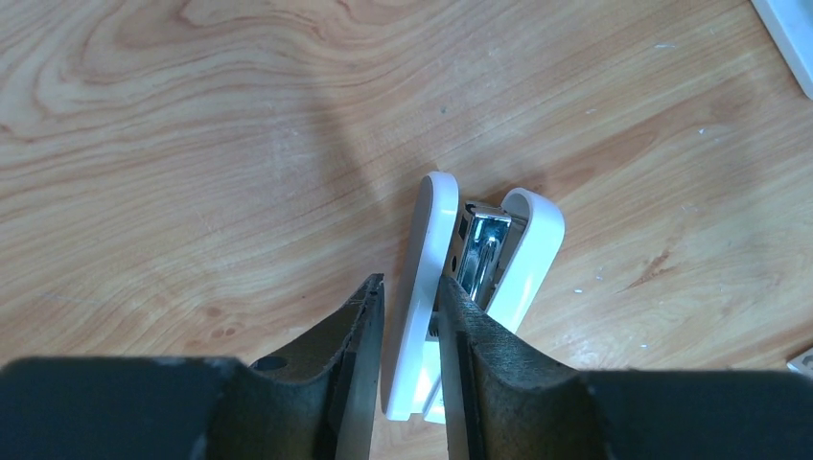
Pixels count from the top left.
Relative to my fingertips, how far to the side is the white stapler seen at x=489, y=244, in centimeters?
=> Right by 2.8cm.
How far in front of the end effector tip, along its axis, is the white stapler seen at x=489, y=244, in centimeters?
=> Approximately 1.0cm.
